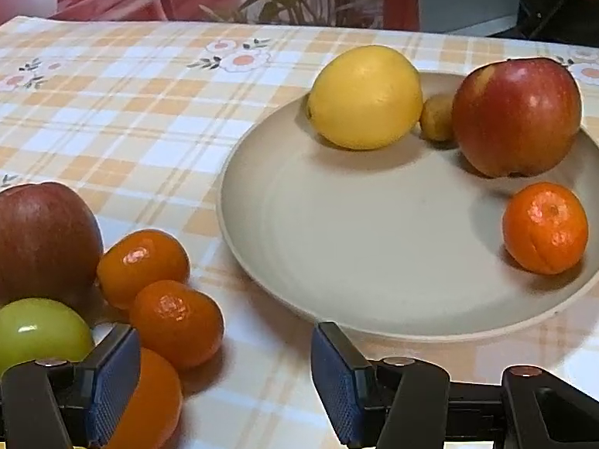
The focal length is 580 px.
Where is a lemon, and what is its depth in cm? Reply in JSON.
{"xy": [366, 101], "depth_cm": 28.8}
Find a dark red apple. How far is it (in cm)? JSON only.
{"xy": [516, 114], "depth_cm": 24.3}
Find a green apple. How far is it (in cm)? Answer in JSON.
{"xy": [30, 327], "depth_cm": 20.8}
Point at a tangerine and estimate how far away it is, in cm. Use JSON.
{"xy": [546, 219], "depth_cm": 21.3}
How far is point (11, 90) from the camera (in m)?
0.484
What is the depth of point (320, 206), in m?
0.289
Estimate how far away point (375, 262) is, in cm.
25.4
